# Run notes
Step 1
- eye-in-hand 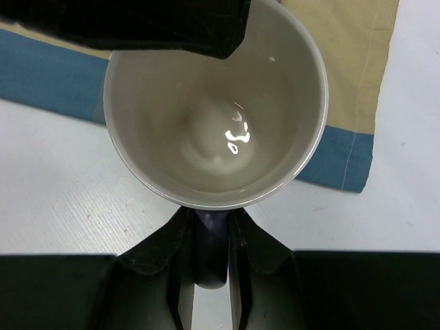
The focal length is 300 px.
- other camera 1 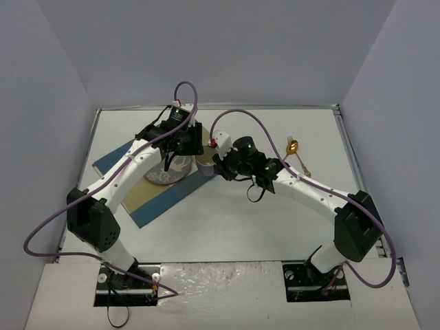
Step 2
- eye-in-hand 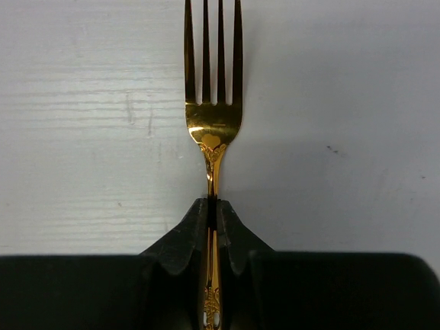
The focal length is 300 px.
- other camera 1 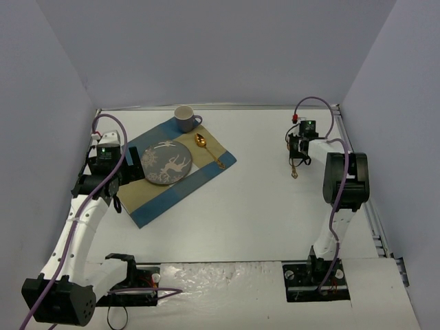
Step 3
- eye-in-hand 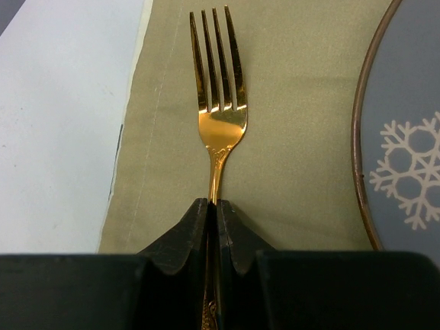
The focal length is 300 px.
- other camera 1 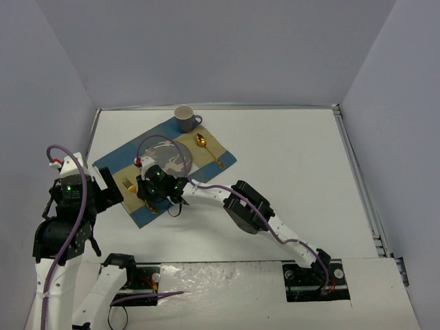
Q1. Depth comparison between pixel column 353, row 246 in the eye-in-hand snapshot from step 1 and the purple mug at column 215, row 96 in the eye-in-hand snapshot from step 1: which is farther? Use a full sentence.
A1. Pixel column 353, row 246 in the eye-in-hand snapshot from step 1 lies farther out.

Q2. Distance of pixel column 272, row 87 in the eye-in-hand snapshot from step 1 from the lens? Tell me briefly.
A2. I'd say 0.137 meters.

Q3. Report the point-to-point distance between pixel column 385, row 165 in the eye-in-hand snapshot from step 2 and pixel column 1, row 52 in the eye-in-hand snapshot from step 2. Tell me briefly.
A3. approx 0.191 meters

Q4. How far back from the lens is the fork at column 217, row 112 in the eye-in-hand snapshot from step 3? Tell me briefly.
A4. It's about 0.152 meters away.

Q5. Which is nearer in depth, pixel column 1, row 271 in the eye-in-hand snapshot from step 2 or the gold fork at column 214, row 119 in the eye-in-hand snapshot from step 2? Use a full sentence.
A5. Pixel column 1, row 271 in the eye-in-hand snapshot from step 2 is nearer the lens.

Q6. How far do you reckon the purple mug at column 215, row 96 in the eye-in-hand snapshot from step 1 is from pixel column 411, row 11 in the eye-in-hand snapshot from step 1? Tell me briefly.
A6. Straight line: 0.323 meters.

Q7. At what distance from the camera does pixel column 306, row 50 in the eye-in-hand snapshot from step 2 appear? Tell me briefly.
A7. Its depth is about 0.137 meters.

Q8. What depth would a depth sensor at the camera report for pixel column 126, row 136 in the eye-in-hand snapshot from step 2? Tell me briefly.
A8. Approximately 0.144 meters.

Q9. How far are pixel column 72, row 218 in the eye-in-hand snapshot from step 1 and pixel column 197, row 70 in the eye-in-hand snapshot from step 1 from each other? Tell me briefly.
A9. Straight line: 0.224 meters.

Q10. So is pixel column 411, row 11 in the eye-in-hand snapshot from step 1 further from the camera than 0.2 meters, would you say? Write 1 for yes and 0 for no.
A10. 1

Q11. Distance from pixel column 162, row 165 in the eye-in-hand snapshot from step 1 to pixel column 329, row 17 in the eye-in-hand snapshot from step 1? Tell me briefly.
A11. About 0.297 meters, straight-line.

